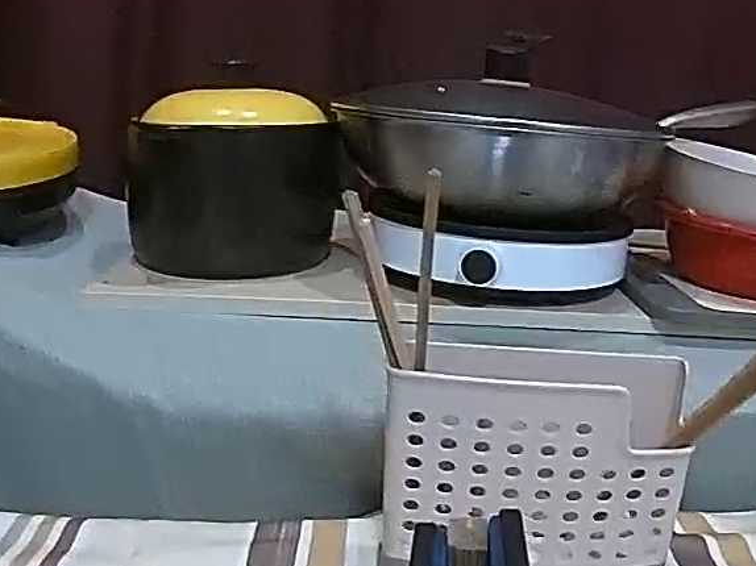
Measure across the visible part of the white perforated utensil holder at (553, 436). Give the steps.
Physical size ≈ 17.9 cm
Opposite edges: (385, 466), (682, 481)
Apparent size = √((682 − 385)² + (481 − 466)²) = 297 px
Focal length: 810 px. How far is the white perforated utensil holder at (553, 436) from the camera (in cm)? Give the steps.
Distance = focal length × physical size / apparent size = 810 × 17.9 / 297 = 48.8 cm
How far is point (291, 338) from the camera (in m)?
0.65
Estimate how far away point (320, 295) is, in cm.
71.2
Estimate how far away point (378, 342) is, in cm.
66.7
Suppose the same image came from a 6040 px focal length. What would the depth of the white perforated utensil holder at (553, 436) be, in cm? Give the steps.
Distance = focal length × physical size / apparent size = 6040 × 17.9 / 297 = 364.0 cm
